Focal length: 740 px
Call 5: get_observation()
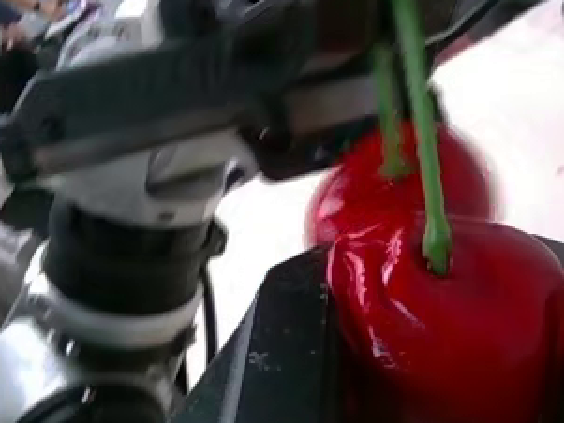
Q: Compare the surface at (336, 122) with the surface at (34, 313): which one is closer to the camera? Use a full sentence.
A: The surface at (336, 122) and the surface at (34, 313) differ in depth, and the closer of them is the surface at (336, 122).
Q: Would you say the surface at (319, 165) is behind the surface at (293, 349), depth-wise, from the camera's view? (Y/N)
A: Y
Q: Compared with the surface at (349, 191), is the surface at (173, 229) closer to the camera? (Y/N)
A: N
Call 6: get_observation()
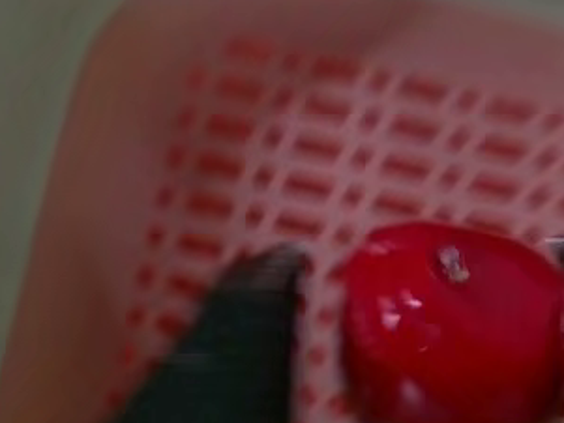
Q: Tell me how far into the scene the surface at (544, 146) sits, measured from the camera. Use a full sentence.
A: In camera coordinates, the surface at (544, 146) has a depth of 13 centimetres.
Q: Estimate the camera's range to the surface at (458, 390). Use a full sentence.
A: The z-distance from the camera to the surface at (458, 390) is 8 centimetres.
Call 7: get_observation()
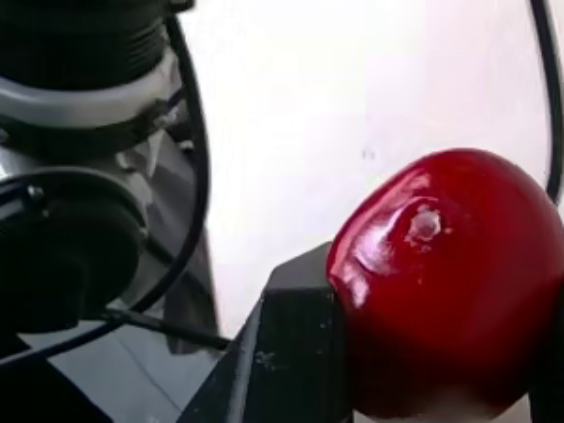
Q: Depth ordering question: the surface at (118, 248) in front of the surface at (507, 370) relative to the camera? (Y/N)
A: N
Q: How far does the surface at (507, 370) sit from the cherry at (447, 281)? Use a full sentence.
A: The cherry at (447, 281) and the surface at (507, 370) sit about 1 centimetre from each other.
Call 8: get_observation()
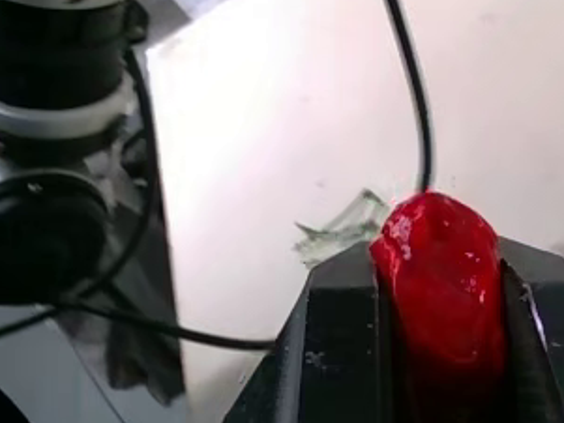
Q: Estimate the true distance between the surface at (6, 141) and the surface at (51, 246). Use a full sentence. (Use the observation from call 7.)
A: In the real scene, the surface at (6, 141) and the surface at (51, 246) are separated by 3 centimetres, point to point.
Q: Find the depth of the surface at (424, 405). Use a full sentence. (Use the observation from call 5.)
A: The surface at (424, 405) has a depth from the camera of 7 centimetres.
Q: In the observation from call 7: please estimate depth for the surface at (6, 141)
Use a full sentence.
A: From the lens, the surface at (6, 141) is about 23 centimetres away.
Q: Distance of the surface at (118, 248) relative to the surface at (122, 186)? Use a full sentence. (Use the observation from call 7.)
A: The distance from the surface at (122, 186) to the surface at (118, 248) is 2 centimetres.
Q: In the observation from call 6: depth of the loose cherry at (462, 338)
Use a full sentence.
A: The distance between the lens and the loose cherry at (462, 338) is 8 centimetres.
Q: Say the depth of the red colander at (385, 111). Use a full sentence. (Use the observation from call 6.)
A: The camera is separated from the red colander at (385, 111) by 13 centimetres.
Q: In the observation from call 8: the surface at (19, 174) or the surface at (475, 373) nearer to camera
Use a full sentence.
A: Between the surface at (19, 174) and the surface at (475, 373), the one more in the foreground is the surface at (475, 373).
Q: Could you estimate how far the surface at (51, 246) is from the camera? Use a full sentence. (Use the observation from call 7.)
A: The distance from the camera to the surface at (51, 246) is 24 centimetres.
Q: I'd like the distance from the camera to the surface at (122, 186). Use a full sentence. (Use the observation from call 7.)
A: The surface at (122, 186) lies at roughly 25 centimetres from the camera.
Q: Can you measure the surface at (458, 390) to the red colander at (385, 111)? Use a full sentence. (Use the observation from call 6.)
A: In the real scene, the surface at (458, 390) and the red colander at (385, 111) are separated by 7 centimetres, point to point.
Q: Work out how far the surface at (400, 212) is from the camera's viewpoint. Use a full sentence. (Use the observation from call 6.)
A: The range from the camera to the surface at (400, 212) is 13 centimetres.
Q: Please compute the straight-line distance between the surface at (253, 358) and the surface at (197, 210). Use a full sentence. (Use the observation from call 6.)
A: From the surface at (253, 358) to the surface at (197, 210) it is 7 centimetres.
